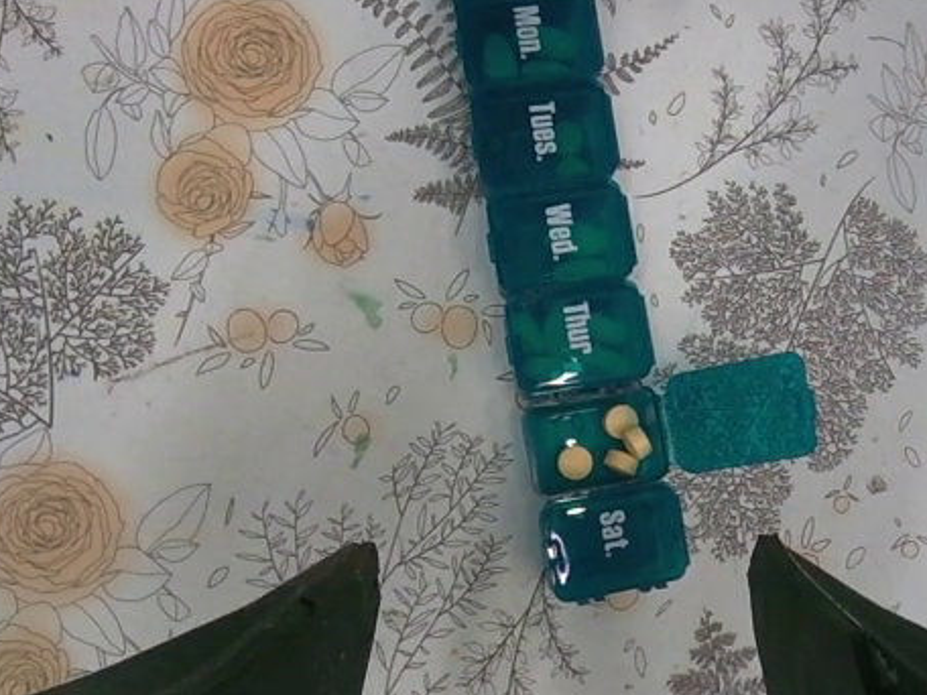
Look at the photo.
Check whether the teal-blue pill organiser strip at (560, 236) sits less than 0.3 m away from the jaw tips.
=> yes
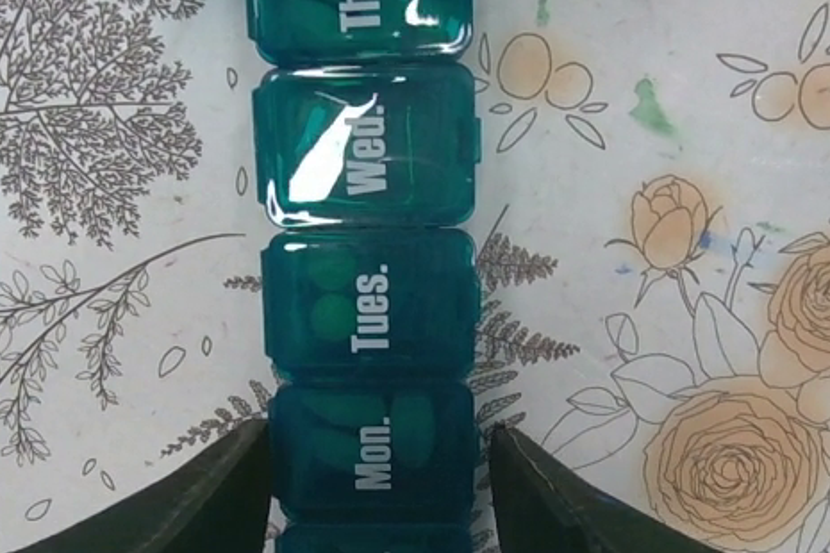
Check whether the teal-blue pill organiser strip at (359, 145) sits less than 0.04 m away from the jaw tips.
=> no
